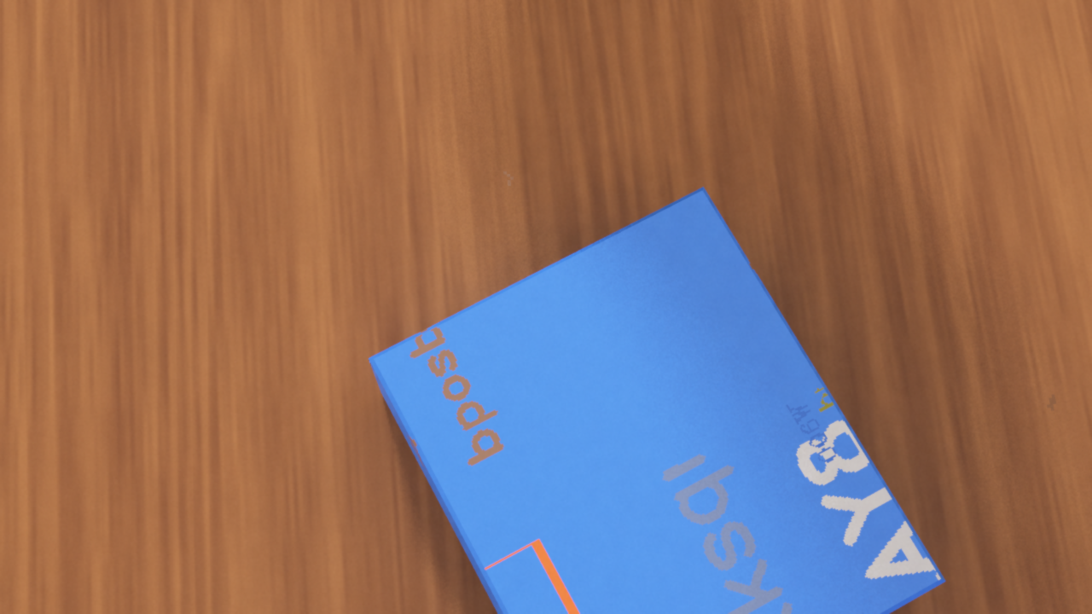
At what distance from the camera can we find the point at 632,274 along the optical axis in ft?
1.001

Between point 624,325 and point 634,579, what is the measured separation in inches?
1.90

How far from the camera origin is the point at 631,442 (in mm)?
295

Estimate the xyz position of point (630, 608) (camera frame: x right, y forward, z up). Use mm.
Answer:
(15, 286, -55)

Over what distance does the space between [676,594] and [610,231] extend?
86mm

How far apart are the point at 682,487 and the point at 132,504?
0.368ft

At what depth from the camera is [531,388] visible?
0.978 feet

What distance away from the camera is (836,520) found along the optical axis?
0.955 feet

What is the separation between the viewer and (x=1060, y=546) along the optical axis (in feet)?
1.042

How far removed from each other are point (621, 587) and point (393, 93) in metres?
0.124

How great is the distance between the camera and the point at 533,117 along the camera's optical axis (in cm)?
34.5

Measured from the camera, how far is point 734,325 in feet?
0.991

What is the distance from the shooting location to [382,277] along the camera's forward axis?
0.334 metres

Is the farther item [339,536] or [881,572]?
[339,536]

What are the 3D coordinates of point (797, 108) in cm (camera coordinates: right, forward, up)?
(5.5, 34.6, 4.3)

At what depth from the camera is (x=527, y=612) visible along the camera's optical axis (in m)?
0.286

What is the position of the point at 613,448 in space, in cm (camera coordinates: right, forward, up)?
(1.3, 29.5, -2.6)

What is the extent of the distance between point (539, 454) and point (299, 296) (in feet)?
0.230

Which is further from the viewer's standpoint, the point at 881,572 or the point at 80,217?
the point at 80,217

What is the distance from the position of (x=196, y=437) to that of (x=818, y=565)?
0.128 m
